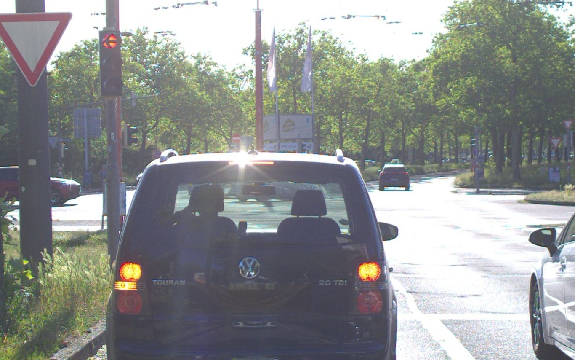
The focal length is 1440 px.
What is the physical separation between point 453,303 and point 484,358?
4899 mm

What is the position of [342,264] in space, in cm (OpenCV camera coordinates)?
(30, 46, 799)

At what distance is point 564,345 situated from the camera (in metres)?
11.2

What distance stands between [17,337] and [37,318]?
2.76 feet

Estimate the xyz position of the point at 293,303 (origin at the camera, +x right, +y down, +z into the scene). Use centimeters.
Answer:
(3, 69, 809)

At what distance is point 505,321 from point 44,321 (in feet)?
15.6

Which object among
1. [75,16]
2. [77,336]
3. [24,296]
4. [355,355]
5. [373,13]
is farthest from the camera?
[373,13]

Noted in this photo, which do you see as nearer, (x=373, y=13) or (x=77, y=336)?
(x=77, y=336)

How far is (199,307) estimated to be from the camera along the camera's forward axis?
8.05m

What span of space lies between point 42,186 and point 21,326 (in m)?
49.6

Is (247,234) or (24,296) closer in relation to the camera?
(247,234)

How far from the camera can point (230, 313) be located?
8.06 metres

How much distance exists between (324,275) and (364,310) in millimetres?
296

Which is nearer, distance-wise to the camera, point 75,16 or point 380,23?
point 75,16

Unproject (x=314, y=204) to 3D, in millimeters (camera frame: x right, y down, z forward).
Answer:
(153, 137, 8184)

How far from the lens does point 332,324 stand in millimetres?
8017

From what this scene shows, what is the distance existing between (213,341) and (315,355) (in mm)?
570

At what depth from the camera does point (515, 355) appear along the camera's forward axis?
12.0 metres

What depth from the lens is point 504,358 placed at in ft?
38.5

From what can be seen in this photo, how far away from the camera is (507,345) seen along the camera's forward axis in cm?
1260

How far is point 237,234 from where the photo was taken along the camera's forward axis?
9.75 meters

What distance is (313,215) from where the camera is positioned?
8.08 m

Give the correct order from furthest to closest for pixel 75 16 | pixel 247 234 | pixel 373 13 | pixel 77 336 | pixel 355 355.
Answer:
pixel 373 13
pixel 75 16
pixel 77 336
pixel 247 234
pixel 355 355
